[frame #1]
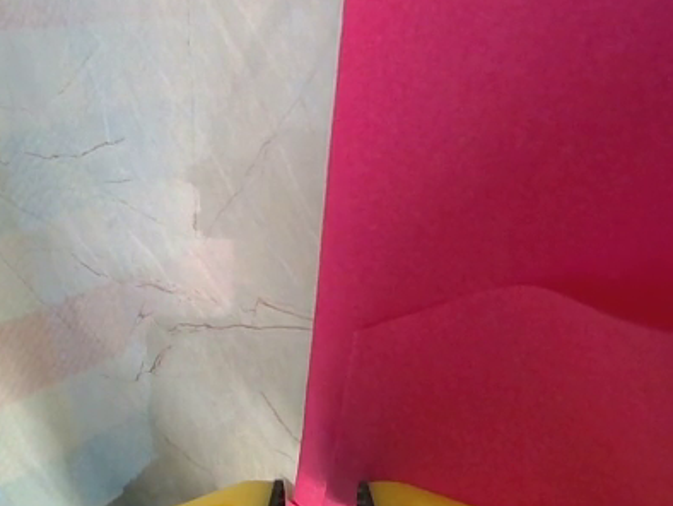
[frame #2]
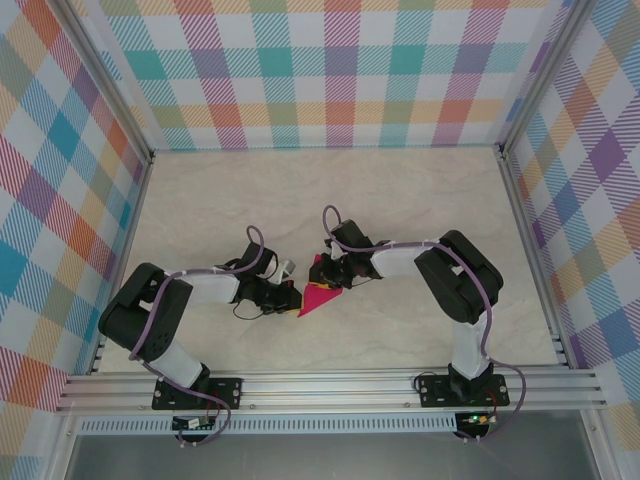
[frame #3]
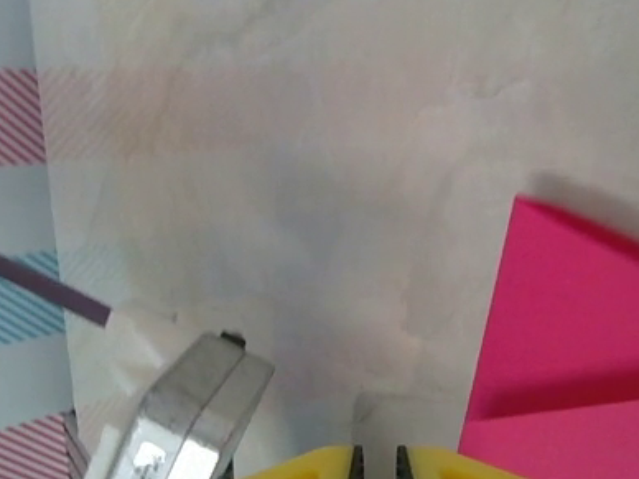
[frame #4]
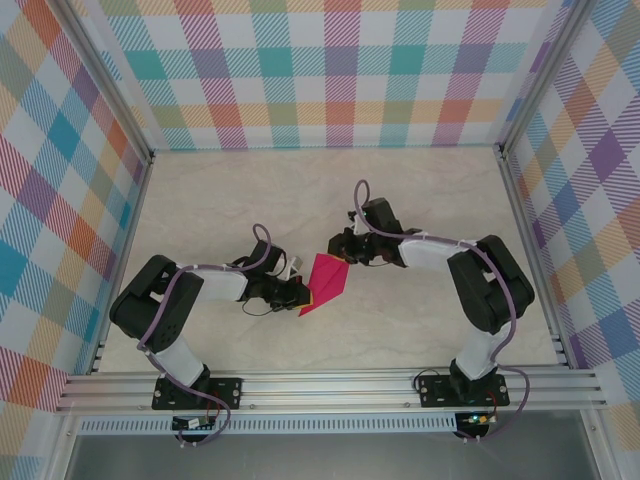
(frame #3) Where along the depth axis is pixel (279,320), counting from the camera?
0.262 metres.
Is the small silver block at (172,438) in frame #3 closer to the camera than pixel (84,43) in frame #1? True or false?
False.
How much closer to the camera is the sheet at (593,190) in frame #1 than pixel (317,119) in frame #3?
0.163 metres.
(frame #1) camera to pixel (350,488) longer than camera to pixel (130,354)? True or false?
False.
